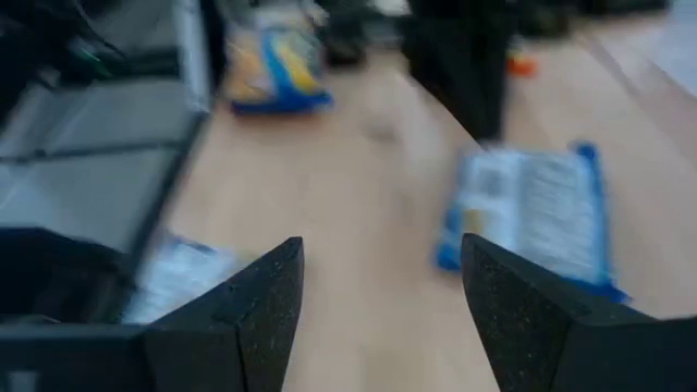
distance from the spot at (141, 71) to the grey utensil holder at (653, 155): not found
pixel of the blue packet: (534, 219)
